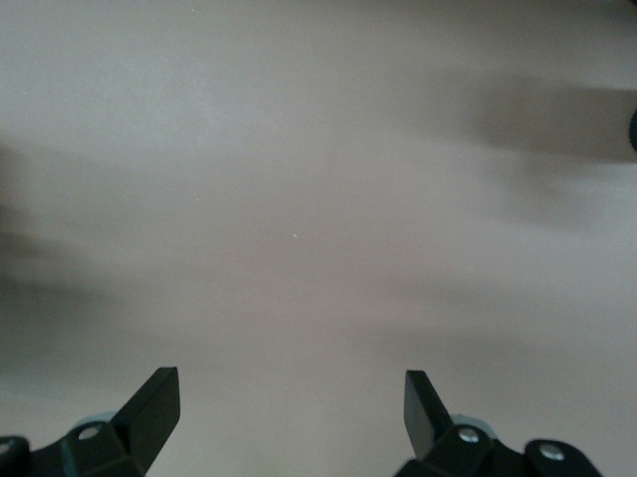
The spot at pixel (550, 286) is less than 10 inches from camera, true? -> Nope
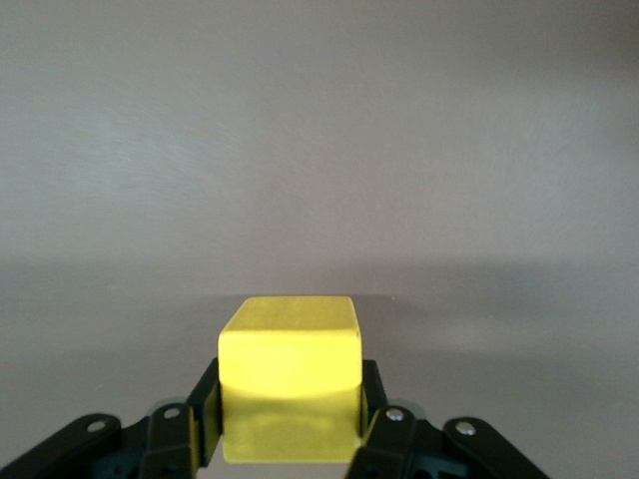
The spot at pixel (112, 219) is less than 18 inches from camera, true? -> Yep
